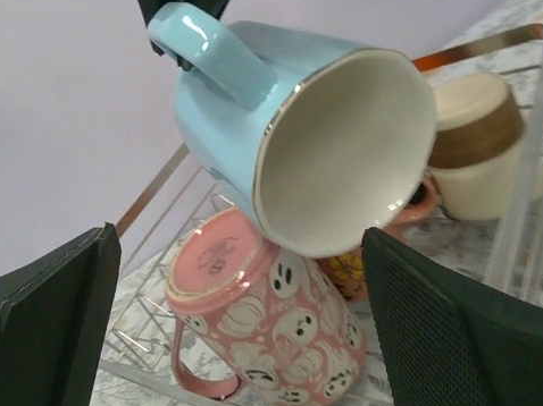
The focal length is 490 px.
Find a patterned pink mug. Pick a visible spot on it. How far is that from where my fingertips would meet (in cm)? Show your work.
Where the fingertips would meet: at (237, 232), depth ≈ 14.9 cm
Patterned pink mug: at (261, 319), depth ≈ 26.7 cm
Forward = object depth - fingertip depth = 26.7 - 14.9 = 11.8 cm
Right of the fingertips ≈ 1.2 cm
Down from the fingertips ≈ 6.3 cm
Distance = sqrt(forward^2 + right^2 + down^2) = sqrt(11.8^2 + 1.2^2 + 6.3^2) = 13.4 cm
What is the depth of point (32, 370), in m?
0.089
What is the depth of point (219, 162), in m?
0.181
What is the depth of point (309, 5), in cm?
59.1
